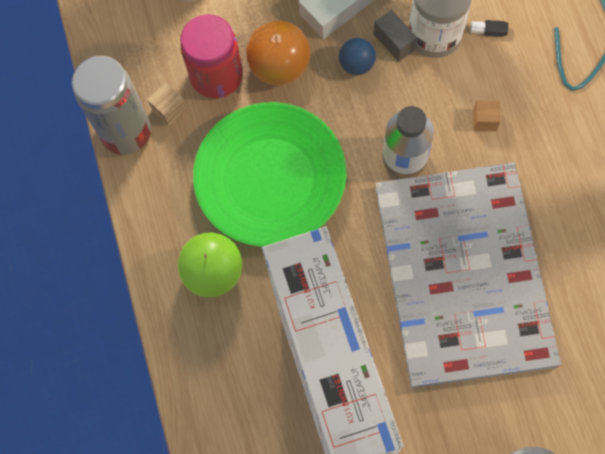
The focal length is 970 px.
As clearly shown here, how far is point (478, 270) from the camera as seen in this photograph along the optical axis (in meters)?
1.04

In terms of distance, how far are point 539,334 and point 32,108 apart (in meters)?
1.33

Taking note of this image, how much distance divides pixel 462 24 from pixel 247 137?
27.1cm

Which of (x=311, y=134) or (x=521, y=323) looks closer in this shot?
(x=521, y=323)

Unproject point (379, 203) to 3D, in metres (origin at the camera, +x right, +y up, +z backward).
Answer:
(0.084, 0.025, -1.072)

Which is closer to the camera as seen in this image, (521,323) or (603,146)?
(521,323)

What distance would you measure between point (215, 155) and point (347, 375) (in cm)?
42.1

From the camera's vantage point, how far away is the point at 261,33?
108.7cm

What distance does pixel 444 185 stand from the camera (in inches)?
42.33

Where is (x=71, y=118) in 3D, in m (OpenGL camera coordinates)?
(-0.480, 0.225, -2.006)

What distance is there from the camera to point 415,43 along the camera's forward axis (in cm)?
112.5

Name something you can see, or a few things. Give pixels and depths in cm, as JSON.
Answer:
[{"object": "book", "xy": [465, 276], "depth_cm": 104.4}, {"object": "jar", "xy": [211, 56], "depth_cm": 104.6}, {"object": "ball", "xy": [356, 56], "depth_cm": 109.9}, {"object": "block", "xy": [166, 103], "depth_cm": 110.3}]

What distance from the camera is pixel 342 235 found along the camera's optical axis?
108.0 centimetres

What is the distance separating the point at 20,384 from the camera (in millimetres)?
1844

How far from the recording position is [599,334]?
3.404ft

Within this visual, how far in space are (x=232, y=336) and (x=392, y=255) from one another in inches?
7.63

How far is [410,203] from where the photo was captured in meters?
1.07
